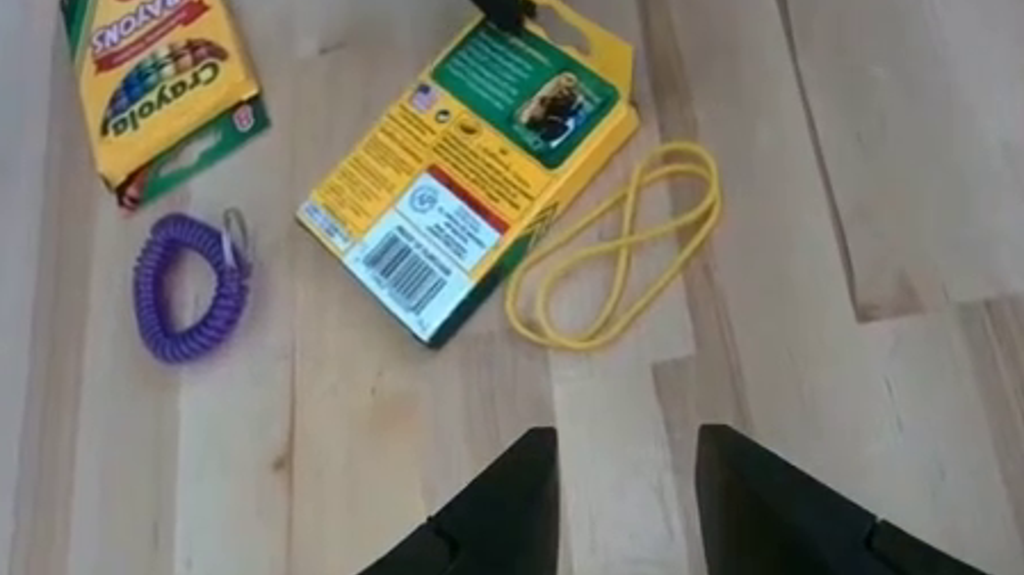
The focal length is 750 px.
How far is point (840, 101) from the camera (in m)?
0.218
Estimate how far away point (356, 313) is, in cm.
24.4
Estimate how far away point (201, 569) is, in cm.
23.6
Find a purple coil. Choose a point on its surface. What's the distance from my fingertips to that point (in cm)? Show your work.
Where the fingertips would meet: pixel (645, 472), depth ≈ 10.9 cm
Purple coil: pixel (179, 233), depth ≈ 25.9 cm
Ahead = object depth - fingertip depth = 25.9 - 10.9 = 15.0 cm
Right of the fingertips ≈ -14.8 cm
Down from the fingertips ≈ -5.7 cm
Distance = √(ahead² + right² + down²) = √(15.0² + (-14.8)² + (-5.7)²) = 21.8 cm
